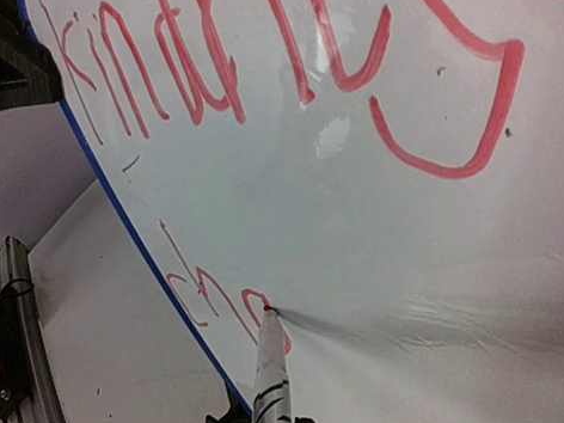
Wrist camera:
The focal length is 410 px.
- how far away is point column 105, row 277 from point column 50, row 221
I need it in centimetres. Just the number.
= 23.5
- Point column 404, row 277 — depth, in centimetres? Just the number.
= 9.5
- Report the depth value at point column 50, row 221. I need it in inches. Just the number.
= 23.1
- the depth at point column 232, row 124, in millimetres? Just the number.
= 100
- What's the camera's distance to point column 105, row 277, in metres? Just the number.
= 0.433
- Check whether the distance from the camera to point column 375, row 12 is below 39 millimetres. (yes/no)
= No
